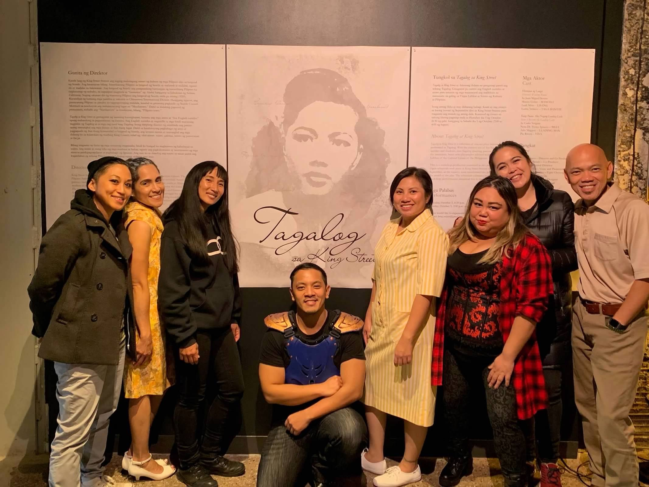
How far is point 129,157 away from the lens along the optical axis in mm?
2623

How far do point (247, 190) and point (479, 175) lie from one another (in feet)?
4.50

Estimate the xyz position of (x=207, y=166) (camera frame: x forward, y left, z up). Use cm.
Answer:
(233, 61, 40)

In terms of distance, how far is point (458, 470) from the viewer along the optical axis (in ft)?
7.88

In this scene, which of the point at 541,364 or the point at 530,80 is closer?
the point at 541,364

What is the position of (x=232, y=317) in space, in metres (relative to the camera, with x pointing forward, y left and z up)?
(2.51, 0.52, -0.42)

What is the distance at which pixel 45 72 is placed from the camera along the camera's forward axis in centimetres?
256

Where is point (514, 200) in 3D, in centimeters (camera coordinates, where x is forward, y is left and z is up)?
(205, -88, 20)

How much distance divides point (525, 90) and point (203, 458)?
278 centimetres

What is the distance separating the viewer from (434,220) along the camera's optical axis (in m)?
2.25

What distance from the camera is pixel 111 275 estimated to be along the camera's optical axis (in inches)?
78.7

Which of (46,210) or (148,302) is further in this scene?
(46,210)

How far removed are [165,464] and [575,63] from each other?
3.27 metres

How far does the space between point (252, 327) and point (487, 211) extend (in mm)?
1508

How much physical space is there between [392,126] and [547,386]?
1643 mm

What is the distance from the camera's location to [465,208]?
2627mm

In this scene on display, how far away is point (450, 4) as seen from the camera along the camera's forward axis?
2527 millimetres

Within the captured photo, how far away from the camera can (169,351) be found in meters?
2.42

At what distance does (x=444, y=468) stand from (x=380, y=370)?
0.70 metres

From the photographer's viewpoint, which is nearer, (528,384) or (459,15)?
(528,384)

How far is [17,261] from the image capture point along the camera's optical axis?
265 centimetres
